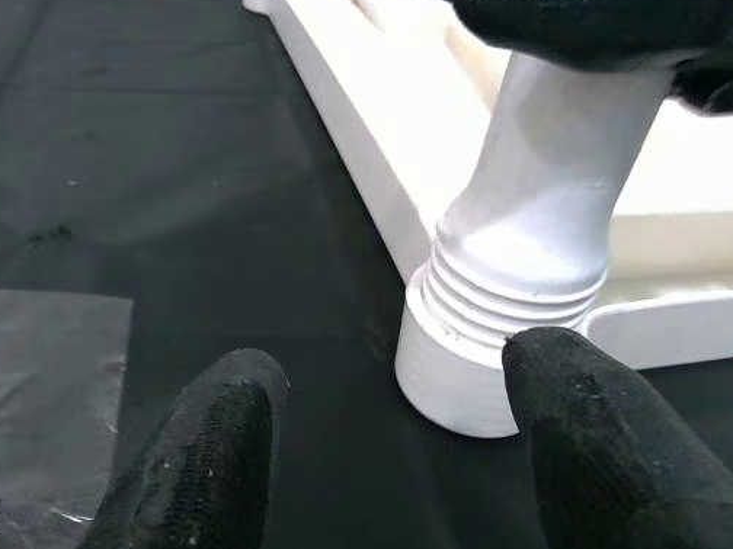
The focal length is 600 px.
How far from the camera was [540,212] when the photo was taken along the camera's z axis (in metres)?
0.154

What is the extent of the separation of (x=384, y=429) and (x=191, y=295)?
9.8 cm

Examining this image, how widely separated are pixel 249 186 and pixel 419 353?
6.45 inches

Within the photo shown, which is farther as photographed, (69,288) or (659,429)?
(69,288)

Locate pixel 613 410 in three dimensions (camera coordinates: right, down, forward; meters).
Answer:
(0.030, 0.016, 0.071)

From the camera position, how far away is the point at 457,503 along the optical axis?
0.184m

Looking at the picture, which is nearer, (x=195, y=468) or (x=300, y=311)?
(x=195, y=468)

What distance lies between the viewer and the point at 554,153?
0.143m

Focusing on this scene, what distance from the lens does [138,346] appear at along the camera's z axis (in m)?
0.218

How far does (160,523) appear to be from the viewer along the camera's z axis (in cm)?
5.9

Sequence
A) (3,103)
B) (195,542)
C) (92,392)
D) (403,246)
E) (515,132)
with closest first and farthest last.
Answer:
(195,542) → (515,132) → (92,392) → (403,246) → (3,103)

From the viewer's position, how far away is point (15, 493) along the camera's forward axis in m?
0.168

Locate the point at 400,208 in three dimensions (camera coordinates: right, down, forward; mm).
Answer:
(14, -28, 252)

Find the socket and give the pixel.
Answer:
[496,347]

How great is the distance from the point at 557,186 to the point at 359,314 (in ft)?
0.392

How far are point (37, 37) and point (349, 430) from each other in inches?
15.83

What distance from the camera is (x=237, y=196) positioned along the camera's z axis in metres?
0.305

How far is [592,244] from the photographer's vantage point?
0.160 meters
